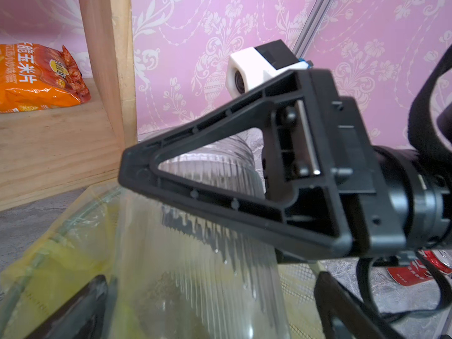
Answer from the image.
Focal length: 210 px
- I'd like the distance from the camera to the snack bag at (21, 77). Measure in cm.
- Around 25.9 centimeters.
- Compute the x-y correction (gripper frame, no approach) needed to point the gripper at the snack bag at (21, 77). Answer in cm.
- Left 23.5 centimeters, then up 6.0 centimeters.
